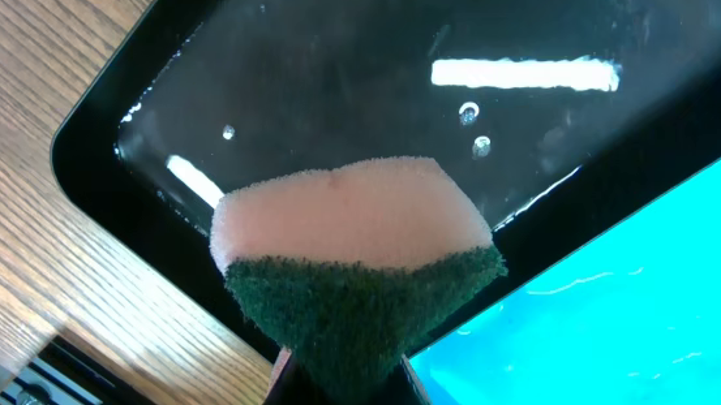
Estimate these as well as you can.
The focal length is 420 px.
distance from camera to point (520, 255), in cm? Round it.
It's 20 centimetres away.
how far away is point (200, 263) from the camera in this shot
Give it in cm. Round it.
It's roughly 22 centimetres from the lens.
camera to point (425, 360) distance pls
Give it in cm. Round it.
I'd estimate 26 centimetres.
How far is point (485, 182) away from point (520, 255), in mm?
I'd say 38 millimetres.
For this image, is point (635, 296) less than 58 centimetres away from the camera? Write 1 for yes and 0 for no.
1
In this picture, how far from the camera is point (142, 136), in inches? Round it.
It's roughly 8 inches from the lens.
